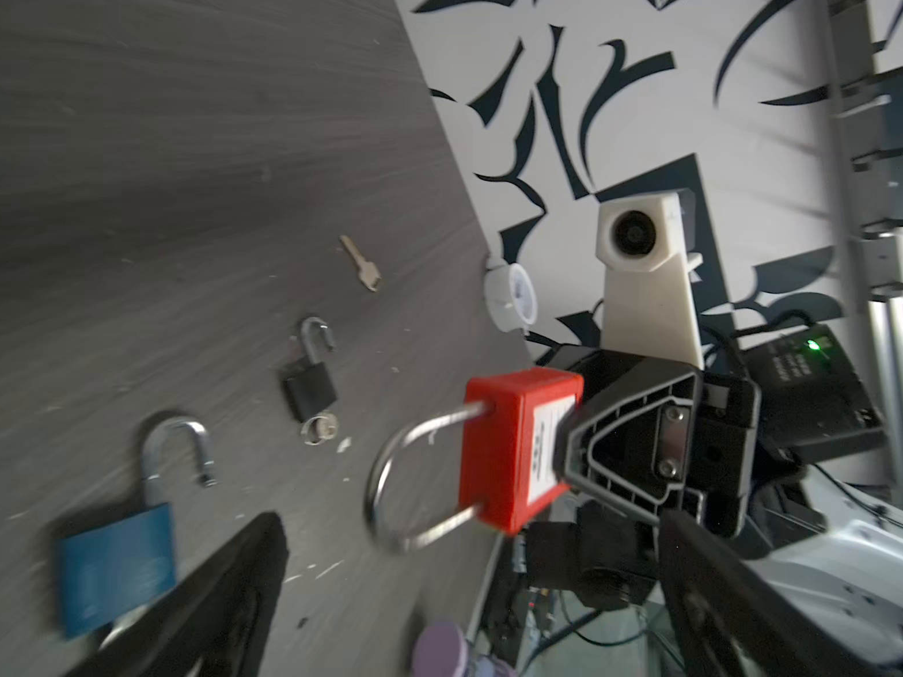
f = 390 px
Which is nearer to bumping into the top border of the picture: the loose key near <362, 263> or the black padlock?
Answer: The loose key
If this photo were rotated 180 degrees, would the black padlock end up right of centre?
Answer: Yes
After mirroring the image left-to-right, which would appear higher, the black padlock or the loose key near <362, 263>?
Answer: The loose key
